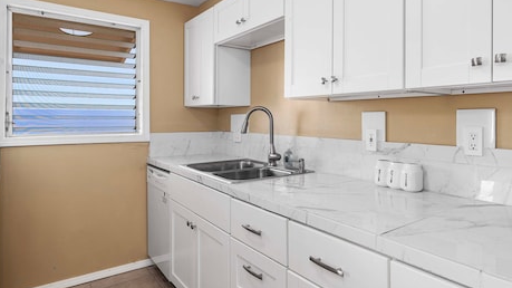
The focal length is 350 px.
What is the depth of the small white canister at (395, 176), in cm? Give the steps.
Edges: (395, 161), (393, 188)
Actual size ≈ 12.5 cm
Apparent size = √((395 - 393)² + (188 - 161)²) = 27 px
Depth = focal length · actual size / apparent size = 350 · 12.5 / 27 = 162.0 cm
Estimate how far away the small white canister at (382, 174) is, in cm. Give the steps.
Edges: (382, 159), (380, 186)
Actual size ≈ 13.2 cm
Apparent size = √((382 - 380)² + (186 - 159)²) = 27 px
Depth = focal length · actual size / apparent size = 350 · 13.2 / 27 = 171.1 cm
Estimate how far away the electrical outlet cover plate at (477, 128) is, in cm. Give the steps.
Edges: (475, 108), (476, 156)
Actual size ≈ 19.3 cm
Apparent size = √((476 - 475)² + (156 - 108)²) = 48 px
Depth = focal length · actual size / apparent size = 350 · 19.3 / 48 = 140.7 cm
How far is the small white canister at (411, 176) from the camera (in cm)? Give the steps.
Edges: (411, 163), (411, 192)
Actual size ≈ 13.1 cm
Apparent size = 192 - 163 = 29 px
Depth = focal length · actual size / apparent size = 350 · 13.1 / 29 = 158.1 cm
